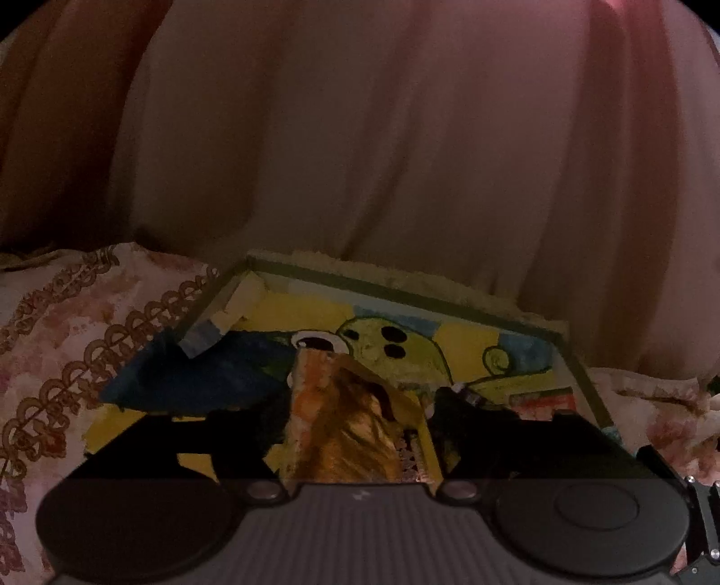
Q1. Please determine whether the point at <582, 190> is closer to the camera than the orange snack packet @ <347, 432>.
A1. No.

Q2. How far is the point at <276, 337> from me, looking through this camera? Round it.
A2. I'd estimate 28 centimetres.

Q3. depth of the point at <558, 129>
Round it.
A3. 29 centimetres, roughly.

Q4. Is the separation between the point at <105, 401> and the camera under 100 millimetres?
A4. No.

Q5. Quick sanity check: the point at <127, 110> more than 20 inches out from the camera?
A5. No.

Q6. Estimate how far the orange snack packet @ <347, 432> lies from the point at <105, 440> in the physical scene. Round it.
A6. Roughly 13 centimetres.

